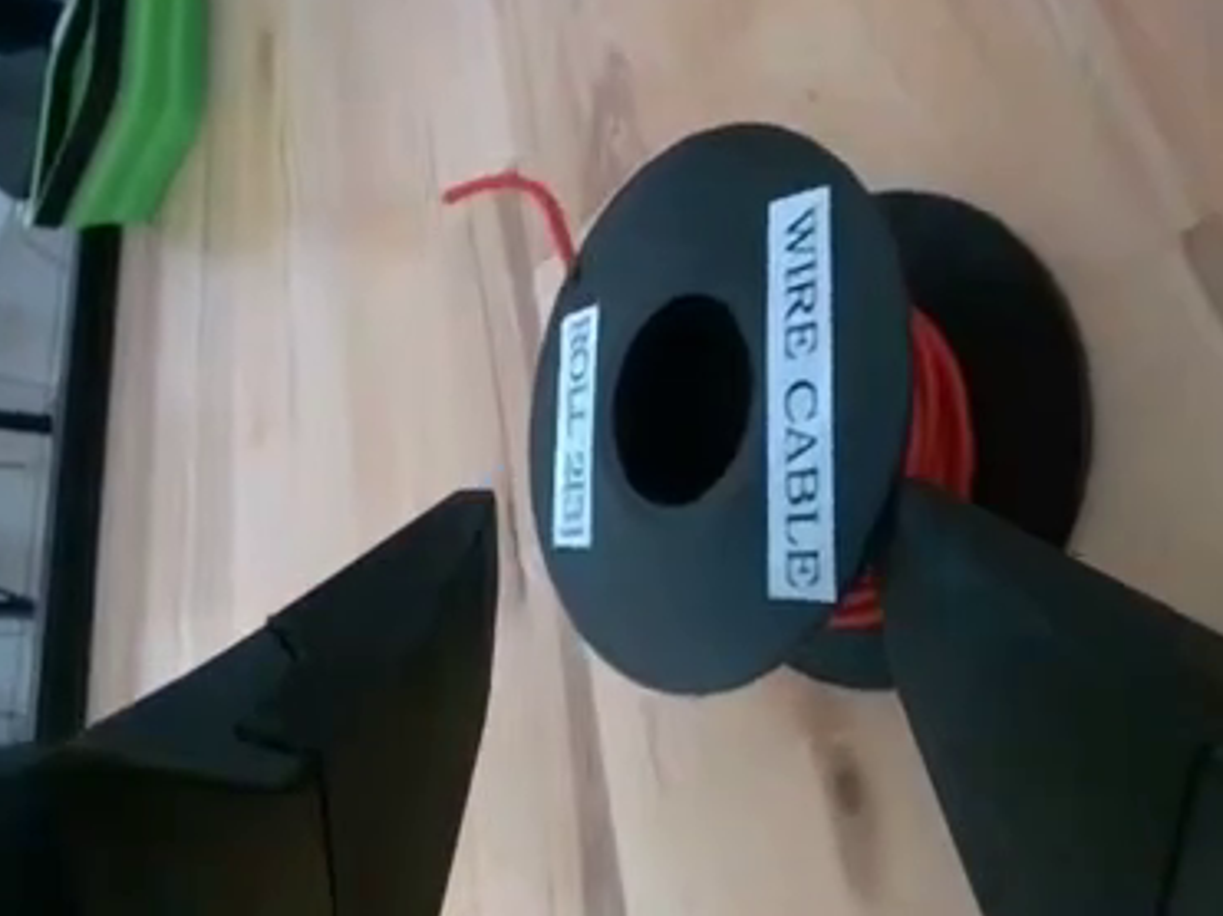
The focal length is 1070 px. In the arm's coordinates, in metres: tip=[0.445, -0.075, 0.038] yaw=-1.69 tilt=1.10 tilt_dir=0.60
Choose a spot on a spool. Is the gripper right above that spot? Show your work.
Spool: at (723, 360)
Where the gripper would land: (763, 539)
Offset right in the picture ≈ -0.011 m
Offset up in the picture ≈ 0.025 m
Picture right, in the arm's axes = (cos(yaw), sin(yaw)) = (cos(-1.69), sin(-1.69)) = (-0.119, -0.993)
Picture up, in the arm's axes = (-sin(yaw), cos(yaw)) = (0.993, -0.119)
Move = offset right × picture right + offset up × picture up = -0.011 × (-0.119, -0.993) + 0.025 × (0.993, -0.119) = (0.026, 0.008) m
Target = tip + move = (0.445, -0.075) + (0.026, 0.008) = (0.471, -0.067) m
Distance to move = √(0.026² + 0.008²) = 0.027 m
Lined up (within 0.02 m)? 0.027 ≥ 0.02, so no
